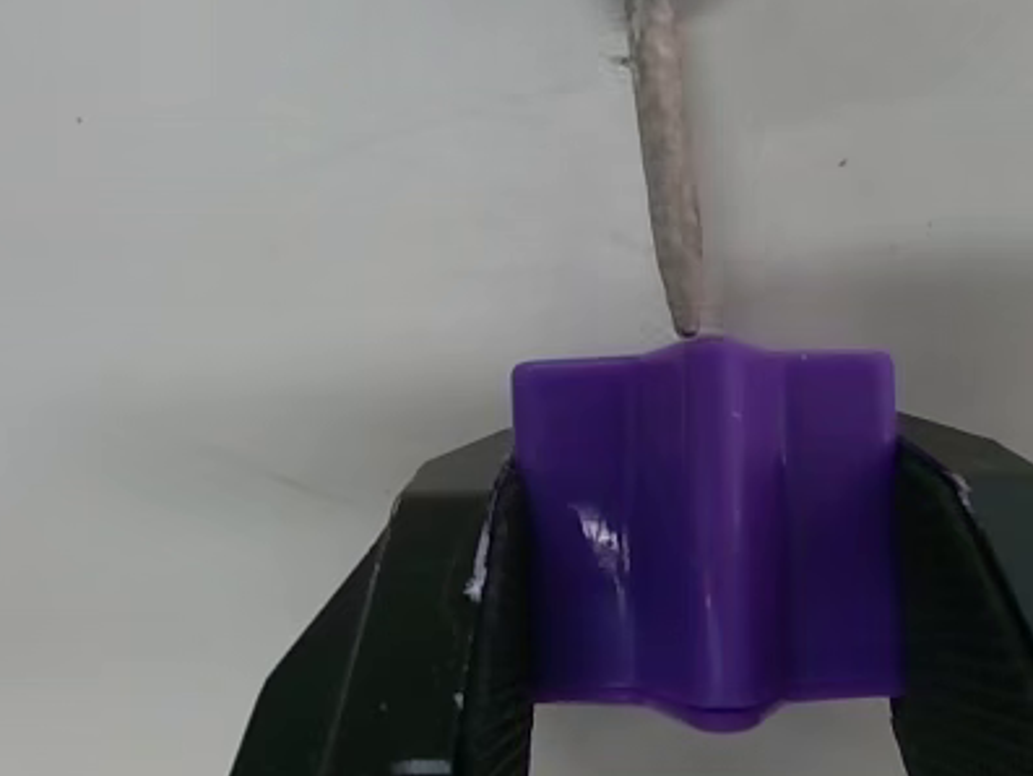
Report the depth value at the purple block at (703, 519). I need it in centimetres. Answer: about 7.6 centimetres
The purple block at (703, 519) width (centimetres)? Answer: about 2.9 centimetres
